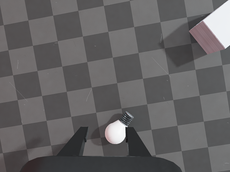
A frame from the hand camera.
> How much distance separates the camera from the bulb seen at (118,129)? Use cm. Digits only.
20.6
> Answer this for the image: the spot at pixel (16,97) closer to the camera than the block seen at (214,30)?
No.
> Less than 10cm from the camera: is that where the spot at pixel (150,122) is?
No.
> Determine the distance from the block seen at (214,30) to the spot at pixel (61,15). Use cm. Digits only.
18.7
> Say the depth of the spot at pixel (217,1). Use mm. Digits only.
219
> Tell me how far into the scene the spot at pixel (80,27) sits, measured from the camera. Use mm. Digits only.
227
